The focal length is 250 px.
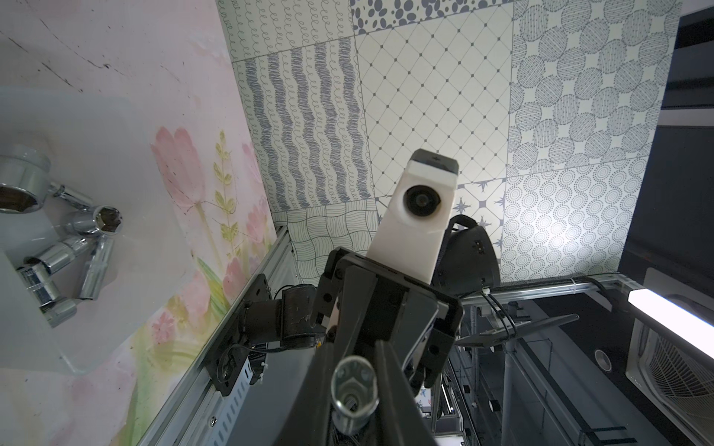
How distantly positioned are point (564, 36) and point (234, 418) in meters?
0.921

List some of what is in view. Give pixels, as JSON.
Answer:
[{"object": "ceiling air-conditioner", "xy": [680, 371]}, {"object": "strip light", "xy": [668, 313]}]

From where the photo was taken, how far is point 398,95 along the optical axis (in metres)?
0.594

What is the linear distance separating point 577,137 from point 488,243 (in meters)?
0.598

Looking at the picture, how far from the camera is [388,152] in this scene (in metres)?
0.639

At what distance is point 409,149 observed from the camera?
635mm

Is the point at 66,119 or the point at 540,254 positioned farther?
the point at 540,254

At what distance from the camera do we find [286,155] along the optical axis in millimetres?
654

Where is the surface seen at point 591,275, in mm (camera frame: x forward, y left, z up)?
(733, -705, -161)

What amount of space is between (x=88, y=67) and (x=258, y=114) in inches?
15.98

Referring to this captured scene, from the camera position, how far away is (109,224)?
0.205 m

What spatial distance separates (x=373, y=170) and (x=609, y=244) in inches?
27.34

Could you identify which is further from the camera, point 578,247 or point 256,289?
point 578,247

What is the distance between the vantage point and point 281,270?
25.05 inches

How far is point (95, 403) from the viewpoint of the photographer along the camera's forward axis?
205mm

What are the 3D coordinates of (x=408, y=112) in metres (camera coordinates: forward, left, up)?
(0.605, -0.136, 0.238)

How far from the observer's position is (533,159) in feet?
2.064

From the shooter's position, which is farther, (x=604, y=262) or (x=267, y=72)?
(x=604, y=262)
